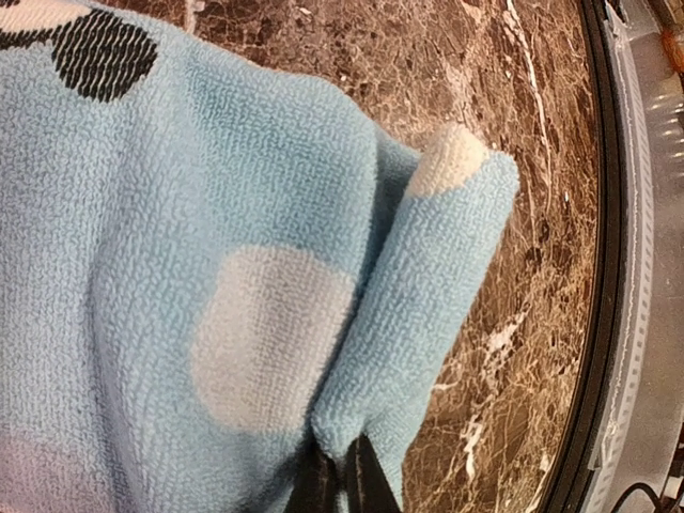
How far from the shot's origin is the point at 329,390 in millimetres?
82

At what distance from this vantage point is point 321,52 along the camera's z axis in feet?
0.350

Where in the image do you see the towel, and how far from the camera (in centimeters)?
(192, 235), 7.1 centimeters

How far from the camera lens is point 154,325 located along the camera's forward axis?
2.57 inches

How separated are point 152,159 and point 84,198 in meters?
0.016

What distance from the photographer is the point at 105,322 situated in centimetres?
6.2

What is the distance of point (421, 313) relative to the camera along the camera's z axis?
81 millimetres

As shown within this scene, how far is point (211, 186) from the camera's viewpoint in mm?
75

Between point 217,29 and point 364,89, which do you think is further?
point 364,89

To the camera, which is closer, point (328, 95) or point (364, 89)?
point (328, 95)

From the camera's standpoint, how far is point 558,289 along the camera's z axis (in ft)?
0.520

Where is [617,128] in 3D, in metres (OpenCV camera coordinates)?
(0.226, -0.103, 0.218)

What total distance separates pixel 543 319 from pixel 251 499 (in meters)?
0.144

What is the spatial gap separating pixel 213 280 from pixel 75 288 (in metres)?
0.030

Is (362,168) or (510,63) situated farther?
(510,63)

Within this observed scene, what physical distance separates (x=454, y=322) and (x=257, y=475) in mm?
61

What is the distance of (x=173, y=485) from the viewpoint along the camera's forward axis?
0.063 m

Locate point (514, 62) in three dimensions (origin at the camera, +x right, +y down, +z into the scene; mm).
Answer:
(94, -101, 155)
